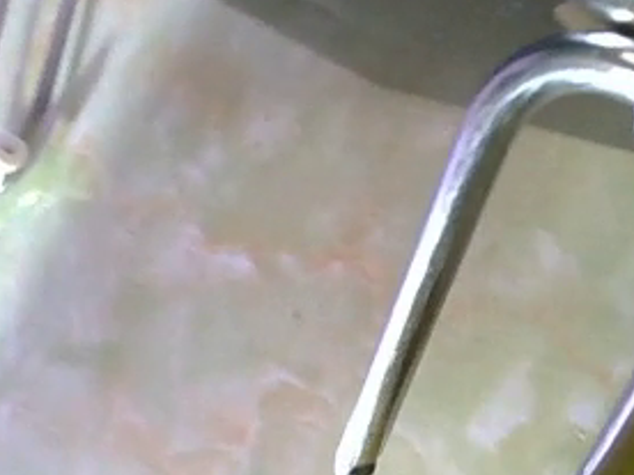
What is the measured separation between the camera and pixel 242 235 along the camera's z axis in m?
0.197

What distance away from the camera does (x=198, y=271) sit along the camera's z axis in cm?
20.6

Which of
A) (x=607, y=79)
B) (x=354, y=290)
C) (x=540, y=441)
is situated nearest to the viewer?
(x=607, y=79)

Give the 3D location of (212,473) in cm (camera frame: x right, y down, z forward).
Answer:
(-1.9, 4.5, 18.0)

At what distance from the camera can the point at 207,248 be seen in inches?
8.12

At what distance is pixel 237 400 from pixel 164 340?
0.114 feet

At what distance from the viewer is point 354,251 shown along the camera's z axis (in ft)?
0.544

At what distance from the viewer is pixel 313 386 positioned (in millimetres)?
164

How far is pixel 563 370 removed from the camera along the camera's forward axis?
0.123m

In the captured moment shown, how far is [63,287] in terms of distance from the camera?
258mm

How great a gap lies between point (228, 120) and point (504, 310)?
103 mm

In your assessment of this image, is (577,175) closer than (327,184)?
Yes

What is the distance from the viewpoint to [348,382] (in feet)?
0.514

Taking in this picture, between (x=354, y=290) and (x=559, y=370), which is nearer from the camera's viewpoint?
(x=559, y=370)

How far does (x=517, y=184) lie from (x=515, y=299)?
1.9 centimetres

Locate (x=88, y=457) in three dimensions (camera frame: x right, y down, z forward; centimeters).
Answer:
(-5.2, 5.0, 21.9)

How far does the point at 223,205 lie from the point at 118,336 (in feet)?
0.147

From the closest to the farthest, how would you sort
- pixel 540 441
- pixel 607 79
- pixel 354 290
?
pixel 607 79 < pixel 540 441 < pixel 354 290

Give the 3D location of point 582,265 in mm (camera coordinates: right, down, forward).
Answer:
(38, 4, 125)

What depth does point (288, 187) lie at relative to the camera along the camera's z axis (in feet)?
0.617

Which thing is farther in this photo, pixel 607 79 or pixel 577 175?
pixel 577 175

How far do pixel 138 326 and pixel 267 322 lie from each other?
0.051 meters
